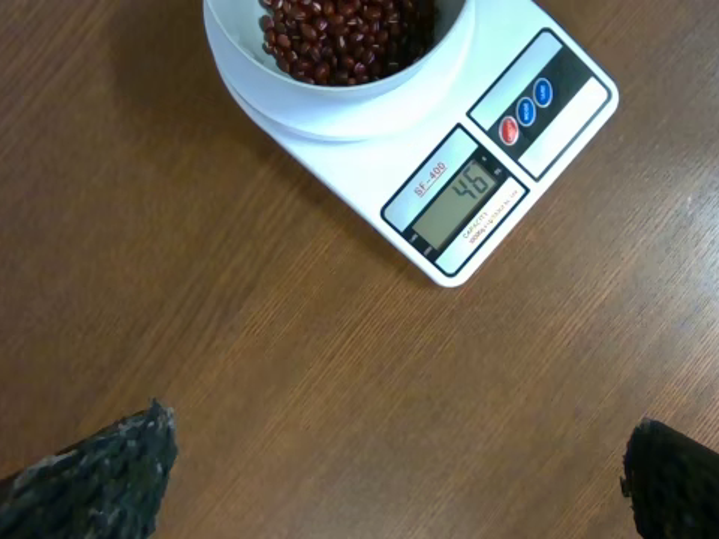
[INFO] claw alignment to the scale seen at (442, 154): 0.019 m to the right; 0.011 m up
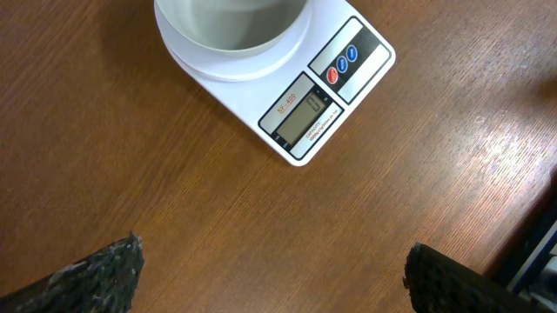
[INFO] claw alignment to the white scale seen at (292, 89): 0.014 m to the right; 0.011 m up
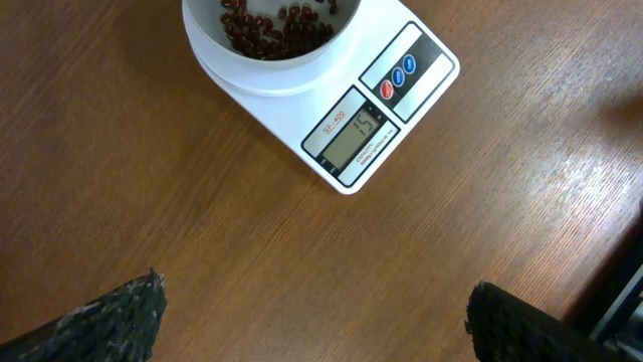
[INFO] claw alignment to the white scale seen at (340, 105): 0.015 m to the right; 0.010 m up
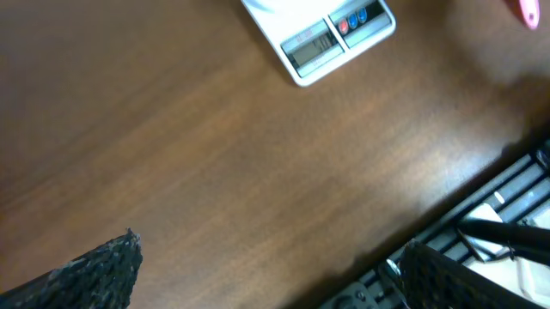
[INFO] claw alignment to the scale seen at (320, 31): 0.057 m to the right; 0.058 m up
